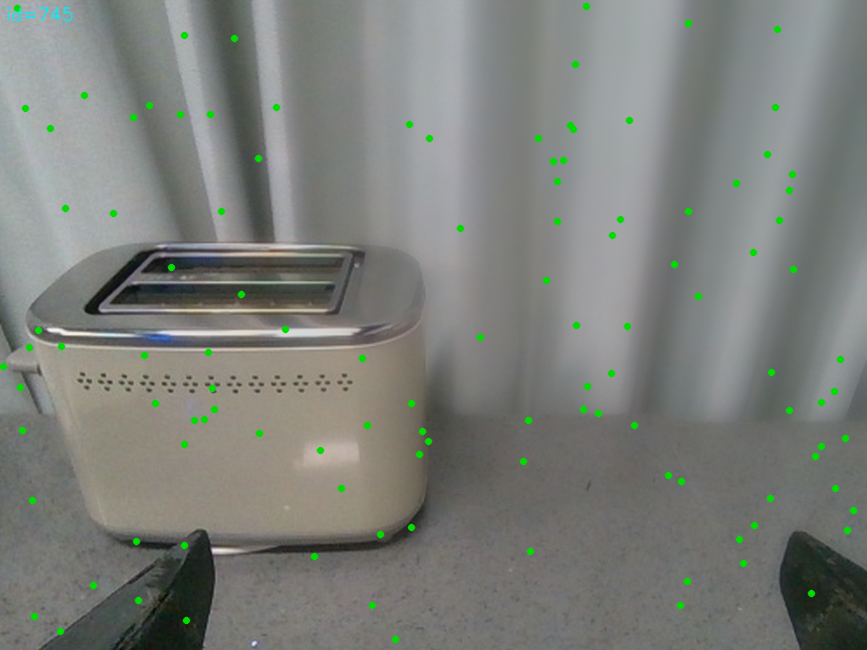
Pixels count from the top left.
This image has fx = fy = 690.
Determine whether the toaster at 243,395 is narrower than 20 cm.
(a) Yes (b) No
(b)
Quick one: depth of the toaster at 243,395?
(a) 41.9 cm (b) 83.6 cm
(a)
